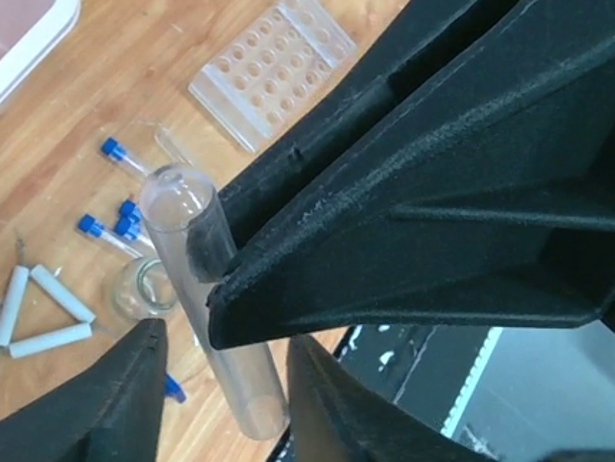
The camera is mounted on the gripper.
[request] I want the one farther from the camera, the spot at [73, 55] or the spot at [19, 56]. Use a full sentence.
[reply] Between the spot at [73, 55] and the spot at [19, 56], the one lying at greater depth is the spot at [73, 55].
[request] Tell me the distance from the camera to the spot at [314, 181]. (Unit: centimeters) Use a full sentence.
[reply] The estimated depth of the spot at [314, 181] from the camera is 10.2cm.
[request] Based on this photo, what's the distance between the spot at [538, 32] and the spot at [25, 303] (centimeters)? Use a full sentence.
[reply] A string stretched from the spot at [538, 32] to the spot at [25, 303] would measure 39.0cm.
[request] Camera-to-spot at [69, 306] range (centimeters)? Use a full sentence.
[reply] From the viewpoint of this photo, the spot at [69, 306] is 41.0cm away.
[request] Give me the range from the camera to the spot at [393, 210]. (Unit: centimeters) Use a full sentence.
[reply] The scene depth at the spot at [393, 210] is 10.4cm.
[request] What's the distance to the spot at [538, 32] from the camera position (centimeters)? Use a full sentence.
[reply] Relative to the camera, the spot at [538, 32] sits at a depth of 9.6cm.
